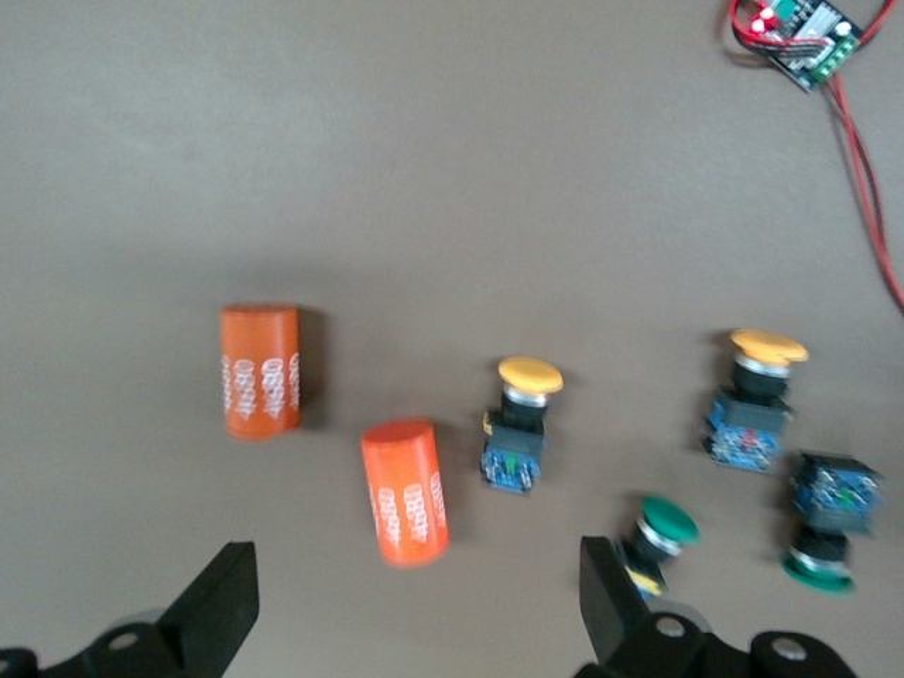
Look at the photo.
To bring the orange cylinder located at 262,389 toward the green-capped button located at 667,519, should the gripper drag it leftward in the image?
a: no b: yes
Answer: a
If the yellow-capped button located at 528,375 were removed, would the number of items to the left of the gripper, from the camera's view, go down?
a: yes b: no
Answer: b
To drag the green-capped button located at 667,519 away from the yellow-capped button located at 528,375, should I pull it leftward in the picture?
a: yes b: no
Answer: b
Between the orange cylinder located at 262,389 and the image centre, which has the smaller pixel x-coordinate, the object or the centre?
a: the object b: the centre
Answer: a
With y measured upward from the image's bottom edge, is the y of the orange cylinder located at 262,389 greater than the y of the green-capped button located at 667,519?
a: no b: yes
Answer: b
